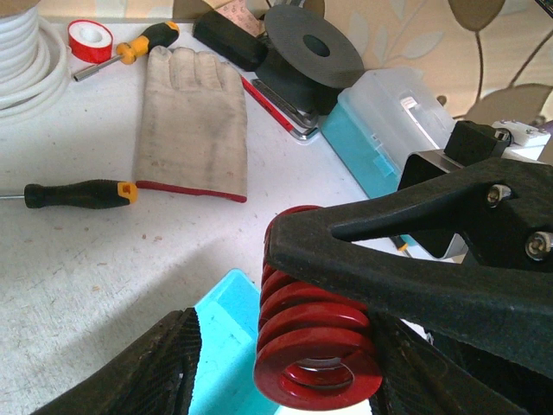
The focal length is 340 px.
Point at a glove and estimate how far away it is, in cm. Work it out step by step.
Position in the image: (192, 113)
Edge pixels: (142, 115), (246, 130)
Apparent size = sqrt((246 - 142)**2 + (130 - 115)**2) = 105 px
Actual size ~ 13.2 cm
Distance = focal length * actual size / apparent size = 340 * 13.2 / 105 = 42.7 cm
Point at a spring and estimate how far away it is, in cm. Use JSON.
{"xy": [316, 346], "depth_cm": 8.4}
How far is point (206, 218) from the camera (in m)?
0.40
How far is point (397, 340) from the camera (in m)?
0.08
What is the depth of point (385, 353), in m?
0.09
